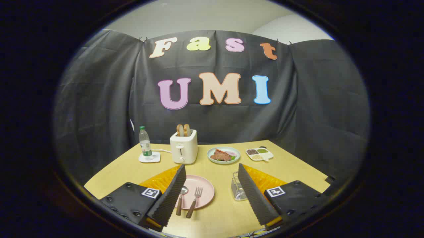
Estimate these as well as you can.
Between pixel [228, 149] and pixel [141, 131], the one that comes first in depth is pixel [141, 131].
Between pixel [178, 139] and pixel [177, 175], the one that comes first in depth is pixel [177, 175].
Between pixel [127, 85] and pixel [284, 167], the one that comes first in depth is pixel [284, 167].
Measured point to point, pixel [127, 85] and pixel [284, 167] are 146.5 centimetres apart.
